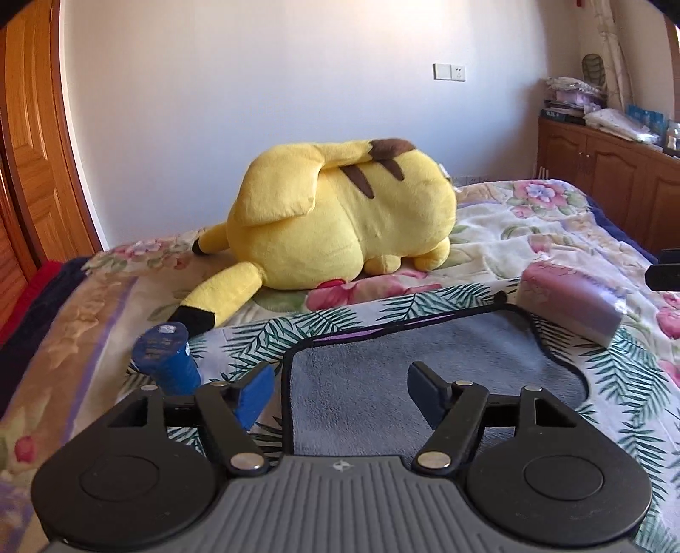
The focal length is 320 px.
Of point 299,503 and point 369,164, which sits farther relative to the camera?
point 369,164

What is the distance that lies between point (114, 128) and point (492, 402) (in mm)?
1659

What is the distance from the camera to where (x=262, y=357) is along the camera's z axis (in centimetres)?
33.4

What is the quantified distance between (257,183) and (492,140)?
4.668 ft

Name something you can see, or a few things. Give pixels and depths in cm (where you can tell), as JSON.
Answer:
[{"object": "palm-leaf cloth", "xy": [264, 336], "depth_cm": 36.5}, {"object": "yellow plush toy", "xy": [340, 213], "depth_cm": 44.1}, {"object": "pink tissue pack", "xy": [574, 298], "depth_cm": 29.9}, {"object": "blue cylindrical container", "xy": [164, 353], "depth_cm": 26.1}, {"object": "grey towel", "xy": [383, 349], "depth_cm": 32.2}, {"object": "cabinet", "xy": [604, 162]}]

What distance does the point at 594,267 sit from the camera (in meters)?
0.45

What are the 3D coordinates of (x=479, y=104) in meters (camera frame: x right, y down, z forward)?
(0.655, -0.912, 1.221)

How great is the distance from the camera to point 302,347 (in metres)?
0.34

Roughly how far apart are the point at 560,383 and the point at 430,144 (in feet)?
4.46

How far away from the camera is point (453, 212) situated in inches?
18.77

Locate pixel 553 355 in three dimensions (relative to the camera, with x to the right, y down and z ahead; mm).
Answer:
(223, 65, 278)

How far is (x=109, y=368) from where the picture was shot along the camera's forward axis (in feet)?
1.08

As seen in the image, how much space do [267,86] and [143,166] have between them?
0.68 metres

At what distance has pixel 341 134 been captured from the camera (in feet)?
4.13

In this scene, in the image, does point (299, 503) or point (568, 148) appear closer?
point (299, 503)

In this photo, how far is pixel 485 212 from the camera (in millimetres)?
663

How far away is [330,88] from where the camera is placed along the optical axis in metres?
1.14
